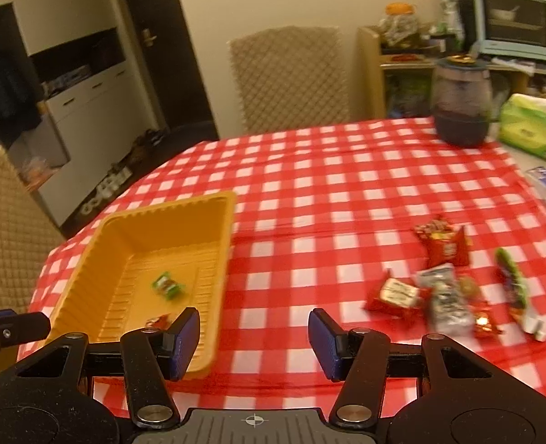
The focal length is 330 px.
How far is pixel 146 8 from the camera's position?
104.94 inches

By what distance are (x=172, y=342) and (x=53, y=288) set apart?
1.671 feet

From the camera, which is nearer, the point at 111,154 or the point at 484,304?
the point at 484,304

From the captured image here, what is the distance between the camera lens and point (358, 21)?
4.094ft

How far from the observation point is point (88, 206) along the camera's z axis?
2.237 meters

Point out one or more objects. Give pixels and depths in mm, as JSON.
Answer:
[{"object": "long green-and-red packet", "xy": [511, 282], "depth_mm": 302}, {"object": "dark jar", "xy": [462, 106], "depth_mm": 538}]

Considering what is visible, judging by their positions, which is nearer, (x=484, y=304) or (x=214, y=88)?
(x=484, y=304)

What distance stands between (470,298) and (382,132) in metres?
0.460

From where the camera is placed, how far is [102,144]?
8.243ft

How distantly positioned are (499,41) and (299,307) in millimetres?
1272

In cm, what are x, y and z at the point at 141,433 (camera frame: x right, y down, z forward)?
(-2.3, 3.8, 4.9)

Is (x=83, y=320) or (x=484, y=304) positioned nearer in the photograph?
(x=484, y=304)

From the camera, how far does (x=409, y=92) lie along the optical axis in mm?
1364

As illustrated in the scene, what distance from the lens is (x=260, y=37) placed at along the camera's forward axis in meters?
1.165

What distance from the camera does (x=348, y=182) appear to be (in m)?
0.554

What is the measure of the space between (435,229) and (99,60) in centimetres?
314.7

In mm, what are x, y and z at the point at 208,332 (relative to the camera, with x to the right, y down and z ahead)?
(-56, 96, 281)

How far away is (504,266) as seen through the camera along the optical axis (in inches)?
12.44
